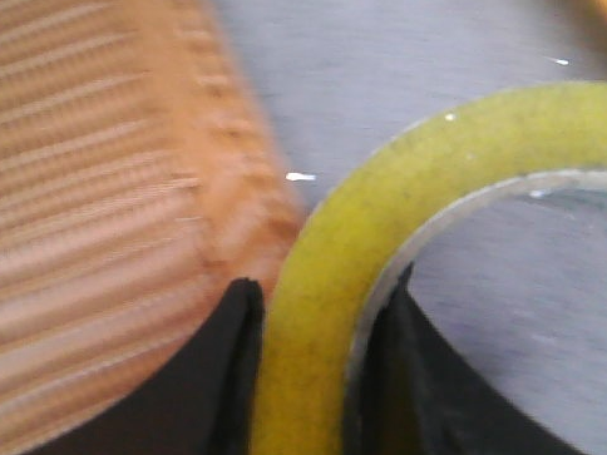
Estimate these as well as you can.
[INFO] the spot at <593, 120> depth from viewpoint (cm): 10.4
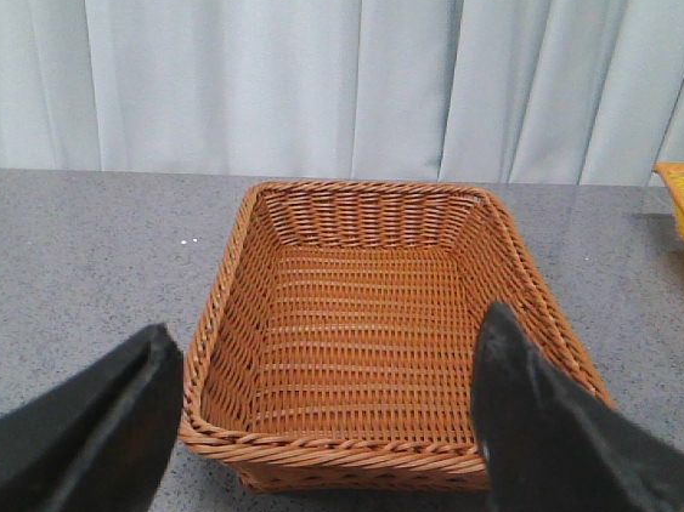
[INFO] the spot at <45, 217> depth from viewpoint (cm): 64.7
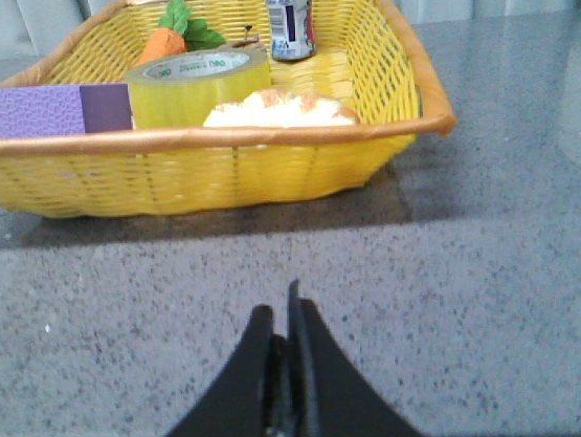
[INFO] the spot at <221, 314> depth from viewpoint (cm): 23.4
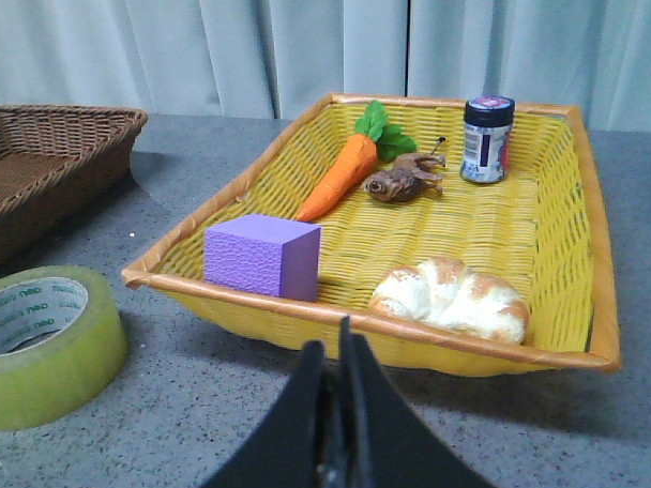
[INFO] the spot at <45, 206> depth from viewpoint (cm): 49.8
